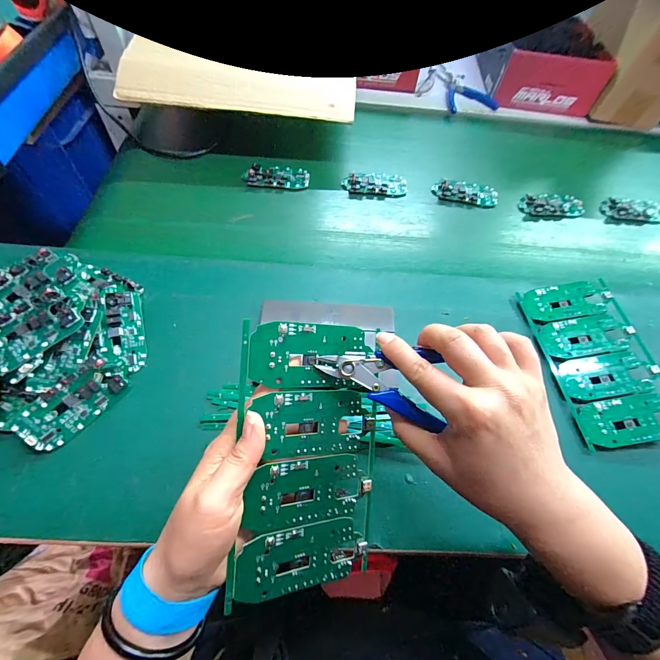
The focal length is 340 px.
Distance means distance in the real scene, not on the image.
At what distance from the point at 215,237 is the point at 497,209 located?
1.341 ft

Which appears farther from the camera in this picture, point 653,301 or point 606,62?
point 606,62

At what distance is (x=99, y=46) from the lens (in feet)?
1.87

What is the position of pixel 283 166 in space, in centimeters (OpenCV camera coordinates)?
(-7.1, -24.9, 52.3)

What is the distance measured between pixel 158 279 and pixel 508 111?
0.68m

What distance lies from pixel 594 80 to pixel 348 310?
24.26 inches

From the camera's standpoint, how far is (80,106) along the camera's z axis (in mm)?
625

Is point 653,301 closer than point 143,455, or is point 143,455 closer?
point 143,455

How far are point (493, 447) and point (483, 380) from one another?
0.04m

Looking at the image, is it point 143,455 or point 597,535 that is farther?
point 143,455

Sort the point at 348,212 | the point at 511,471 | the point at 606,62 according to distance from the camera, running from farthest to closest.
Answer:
the point at 606,62 > the point at 348,212 > the point at 511,471

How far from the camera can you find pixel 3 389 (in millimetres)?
317

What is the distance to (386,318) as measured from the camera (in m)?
0.39

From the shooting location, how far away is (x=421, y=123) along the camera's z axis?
2.058 feet

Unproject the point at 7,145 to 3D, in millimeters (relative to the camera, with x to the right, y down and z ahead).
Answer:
(-430, -247, 457)

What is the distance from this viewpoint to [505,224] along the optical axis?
49.7cm

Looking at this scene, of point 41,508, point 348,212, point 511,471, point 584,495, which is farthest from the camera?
point 348,212

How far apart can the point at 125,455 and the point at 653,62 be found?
90.1 centimetres

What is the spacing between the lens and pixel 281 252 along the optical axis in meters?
0.44

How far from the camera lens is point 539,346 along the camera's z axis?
0.39 m

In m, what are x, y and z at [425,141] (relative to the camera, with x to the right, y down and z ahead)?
(0.172, -0.337, 0.613)

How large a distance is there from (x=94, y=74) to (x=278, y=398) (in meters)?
0.70

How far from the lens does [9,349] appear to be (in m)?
0.31
